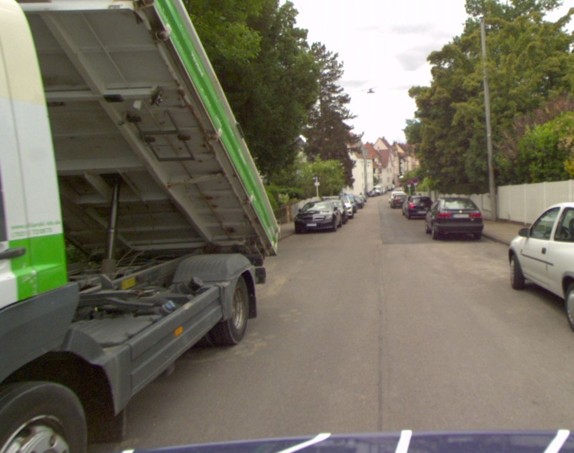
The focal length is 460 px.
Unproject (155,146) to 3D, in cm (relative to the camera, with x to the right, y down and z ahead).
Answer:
(-110, -73, 461)

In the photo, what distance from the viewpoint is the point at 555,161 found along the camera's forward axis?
1322 centimetres

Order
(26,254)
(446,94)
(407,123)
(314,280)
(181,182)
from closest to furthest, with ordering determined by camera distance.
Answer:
1. (26,254)
2. (181,182)
3. (314,280)
4. (446,94)
5. (407,123)

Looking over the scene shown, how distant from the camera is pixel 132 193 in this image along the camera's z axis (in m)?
5.32

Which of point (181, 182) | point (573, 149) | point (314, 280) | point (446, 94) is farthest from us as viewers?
point (446, 94)

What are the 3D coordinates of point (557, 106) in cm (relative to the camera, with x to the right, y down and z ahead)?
(1059, -469, 1604)

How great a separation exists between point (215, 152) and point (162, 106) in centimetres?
75

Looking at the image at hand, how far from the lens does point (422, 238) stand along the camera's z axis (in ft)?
55.0

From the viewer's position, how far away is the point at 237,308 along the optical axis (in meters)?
5.54

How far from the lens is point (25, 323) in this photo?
2474 mm

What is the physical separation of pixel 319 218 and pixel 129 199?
15.9 metres

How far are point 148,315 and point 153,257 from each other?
2.26m

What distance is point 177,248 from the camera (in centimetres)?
639

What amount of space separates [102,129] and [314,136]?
218 ft

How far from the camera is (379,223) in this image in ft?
85.8

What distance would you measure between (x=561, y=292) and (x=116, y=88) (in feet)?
15.4

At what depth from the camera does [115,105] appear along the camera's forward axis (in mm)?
4087

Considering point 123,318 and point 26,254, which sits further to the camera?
point 123,318

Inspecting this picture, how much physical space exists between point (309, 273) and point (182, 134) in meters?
6.60

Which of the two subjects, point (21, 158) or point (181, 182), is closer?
point (21, 158)

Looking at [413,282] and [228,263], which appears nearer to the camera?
[228,263]

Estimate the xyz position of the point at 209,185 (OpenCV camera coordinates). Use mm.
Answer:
(-712, -426, 5080)

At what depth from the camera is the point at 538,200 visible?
14861 millimetres
